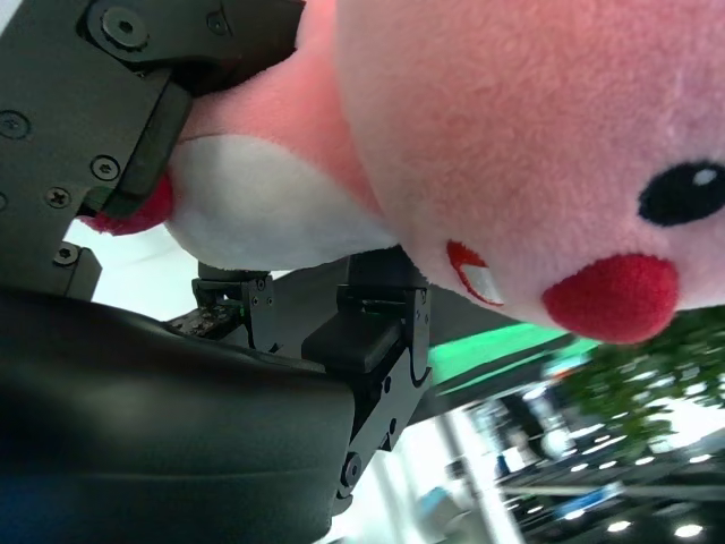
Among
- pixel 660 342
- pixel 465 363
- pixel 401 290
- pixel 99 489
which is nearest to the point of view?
pixel 99 489

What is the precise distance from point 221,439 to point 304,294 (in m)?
0.804

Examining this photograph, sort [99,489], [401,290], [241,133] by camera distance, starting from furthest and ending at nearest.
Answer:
[401,290], [241,133], [99,489]

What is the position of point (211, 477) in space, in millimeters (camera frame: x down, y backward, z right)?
(28, -61, -21)

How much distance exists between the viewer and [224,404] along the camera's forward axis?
2.49 inches

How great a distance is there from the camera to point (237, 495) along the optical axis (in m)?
0.065

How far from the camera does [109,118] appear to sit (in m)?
0.066

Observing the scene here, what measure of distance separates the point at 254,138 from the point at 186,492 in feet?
0.188

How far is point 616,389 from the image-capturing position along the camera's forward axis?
3017mm

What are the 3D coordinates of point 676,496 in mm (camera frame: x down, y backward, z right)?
(1495, -2974, 2098)

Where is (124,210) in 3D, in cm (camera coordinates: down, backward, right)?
(-1.0, -7.0, -3.8)

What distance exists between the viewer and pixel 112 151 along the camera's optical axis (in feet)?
0.217

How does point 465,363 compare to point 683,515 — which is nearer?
point 465,363

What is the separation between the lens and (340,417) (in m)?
0.082

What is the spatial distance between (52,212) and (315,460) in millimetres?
56

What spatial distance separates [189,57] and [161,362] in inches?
1.91

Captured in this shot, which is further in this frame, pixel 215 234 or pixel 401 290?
pixel 401 290

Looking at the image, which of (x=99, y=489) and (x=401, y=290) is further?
(x=401, y=290)

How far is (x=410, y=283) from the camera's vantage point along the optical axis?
0.133 m

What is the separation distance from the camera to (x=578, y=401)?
10.241 ft

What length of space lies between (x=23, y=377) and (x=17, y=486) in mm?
12

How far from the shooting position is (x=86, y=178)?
0.212 ft

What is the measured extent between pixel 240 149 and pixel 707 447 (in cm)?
379.0
